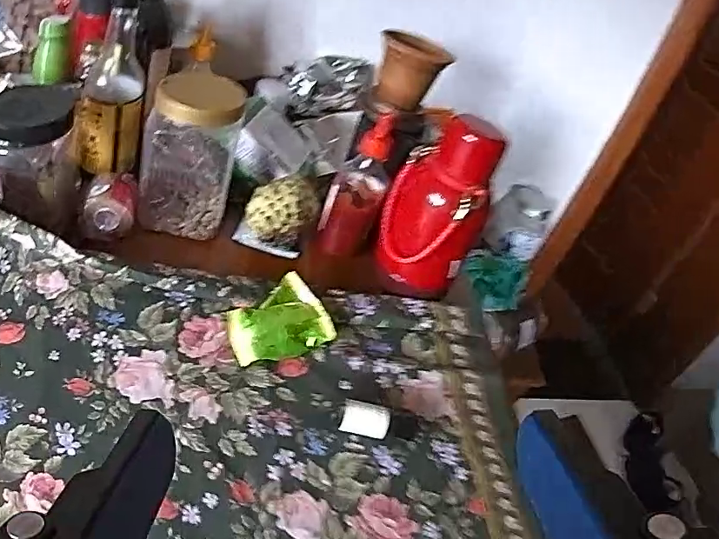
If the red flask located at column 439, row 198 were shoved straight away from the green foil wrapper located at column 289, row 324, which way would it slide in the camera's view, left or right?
right
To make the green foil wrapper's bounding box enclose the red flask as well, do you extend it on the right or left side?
right
